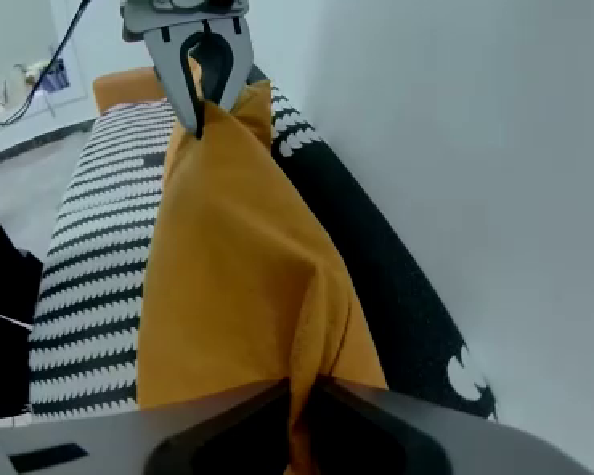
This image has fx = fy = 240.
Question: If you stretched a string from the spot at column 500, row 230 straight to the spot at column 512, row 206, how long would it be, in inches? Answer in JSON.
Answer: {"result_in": 1.0}

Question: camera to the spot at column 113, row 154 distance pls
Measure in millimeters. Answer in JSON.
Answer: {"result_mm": 689}

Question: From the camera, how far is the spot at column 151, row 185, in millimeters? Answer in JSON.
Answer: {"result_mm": 639}

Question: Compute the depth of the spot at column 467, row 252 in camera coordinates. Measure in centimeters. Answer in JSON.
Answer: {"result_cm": 22.6}

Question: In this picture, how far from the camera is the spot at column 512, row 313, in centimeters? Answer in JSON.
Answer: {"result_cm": 18.2}

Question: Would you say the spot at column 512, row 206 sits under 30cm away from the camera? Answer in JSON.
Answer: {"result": true}

